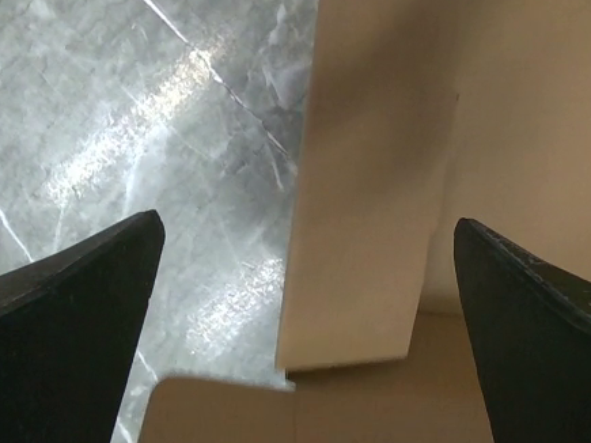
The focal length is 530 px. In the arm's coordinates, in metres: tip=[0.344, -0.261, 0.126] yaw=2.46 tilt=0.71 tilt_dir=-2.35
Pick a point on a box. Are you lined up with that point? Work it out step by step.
Box: at (496, 86)
Spot straight below the gripper: (300, 190)
Offset right in the image ≈ 0.095 m
Offset up in the image ≈ 0.037 m
Image right, in the arm's axes = (cos(yaw), sin(yaw)) = (cos(2.46), sin(2.46)) = (-0.777, 0.630)
Image up, in the arm's axes = (-sin(yaw), cos(yaw)) = (-0.630, -0.777)
Move = offset right × image right + offset up × image up = 0.095 × (-0.777, 0.630) + 0.037 × (-0.630, -0.777) = (-0.097, 0.031) m
Target = tip + move = (0.344, -0.261) + (-0.097, 0.031) = (0.247, -0.230) m
Distance to move = √((-0.097)² + 0.031²) = 0.102 m
Lined up (within 0.02 m)? 0.102 ≥ 0.02, so no
